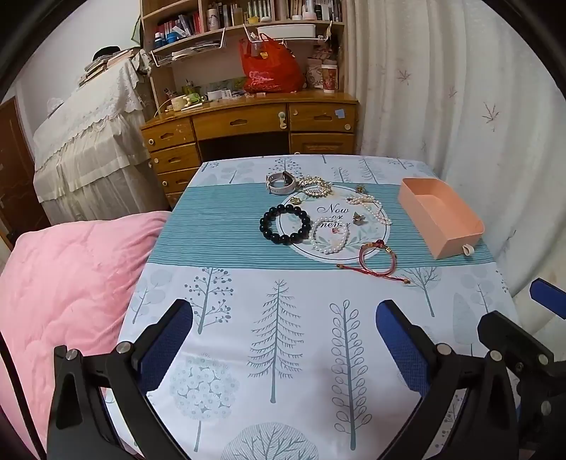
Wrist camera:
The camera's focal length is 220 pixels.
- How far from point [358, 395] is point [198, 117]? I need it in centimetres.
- approximately 121.2 cm
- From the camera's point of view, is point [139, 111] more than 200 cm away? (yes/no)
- no
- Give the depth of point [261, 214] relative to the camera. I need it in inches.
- approximately 15.8 in
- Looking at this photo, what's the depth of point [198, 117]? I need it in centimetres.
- approximately 93.7 cm
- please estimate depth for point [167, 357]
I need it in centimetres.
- approximately 7.7 cm
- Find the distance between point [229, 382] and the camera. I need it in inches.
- approximately 8.2 in
